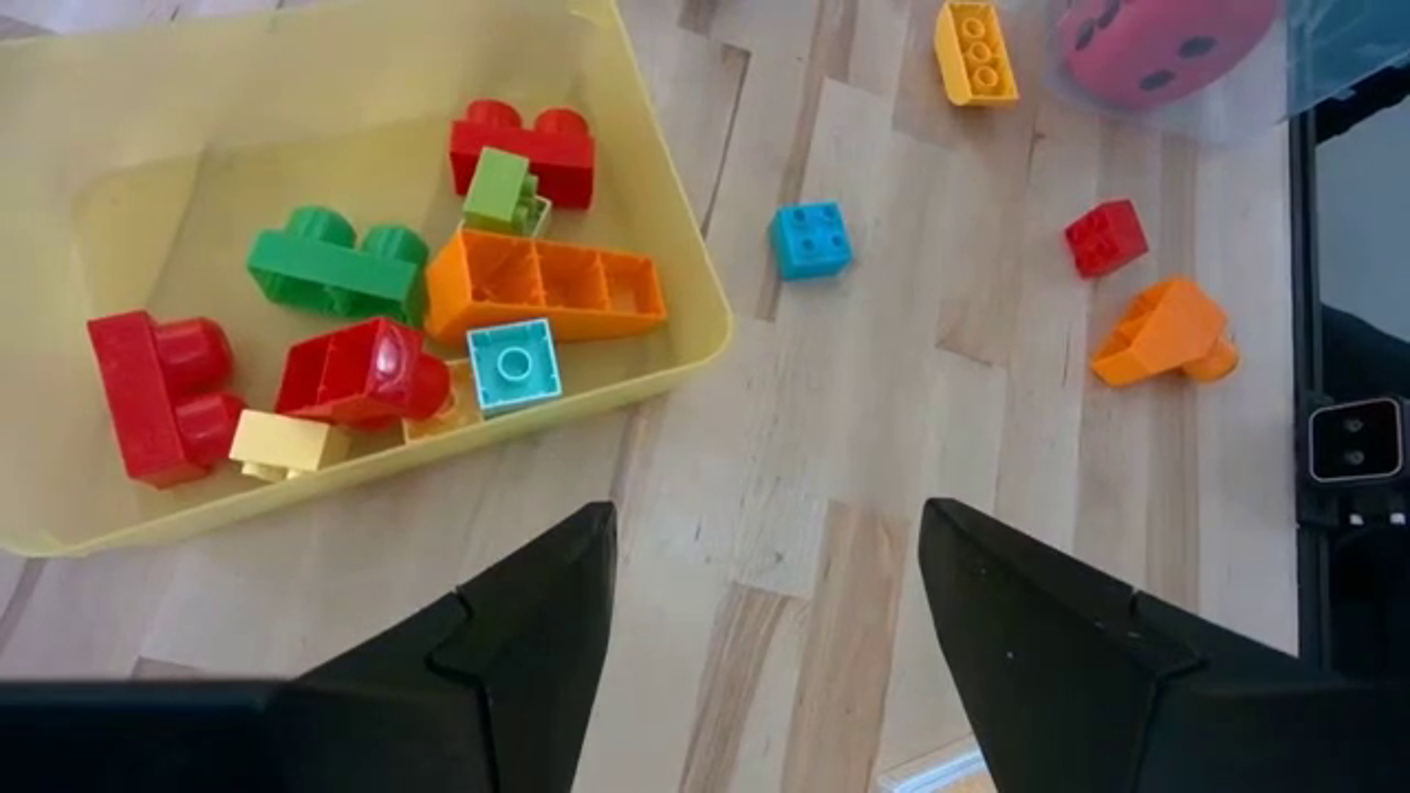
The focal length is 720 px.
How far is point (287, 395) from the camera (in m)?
0.279
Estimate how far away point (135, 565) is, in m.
0.281
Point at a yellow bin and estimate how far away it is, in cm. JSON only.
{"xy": [199, 124], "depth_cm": 32.0}
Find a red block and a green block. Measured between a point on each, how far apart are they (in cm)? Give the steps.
Red block: at (164, 362), depth ~ 27.6 cm
Green block: at (320, 276), depth ~ 28.9 cm
Gap across the image ~ 6.6 cm
Depth gap = 28.9 - 27.6 = 1.3 cm
Straight-line distance = sqrt(gap across the image**2 + depth gap**2) = sqrt(6.6**2 + 1.3**2) = 6.7 cm
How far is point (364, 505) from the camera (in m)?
0.304
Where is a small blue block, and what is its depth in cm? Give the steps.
Pixel: (512, 349)
Edges: (506, 323), (522, 405)
Apparent size = sqrt((522 - 506)**2 + (405 - 323)**2) = 84 px
Actual size ~ 3.4 cm
Depth = focal length * actual size / apparent size = 720 * 3.4 / 84 = 29.1 cm
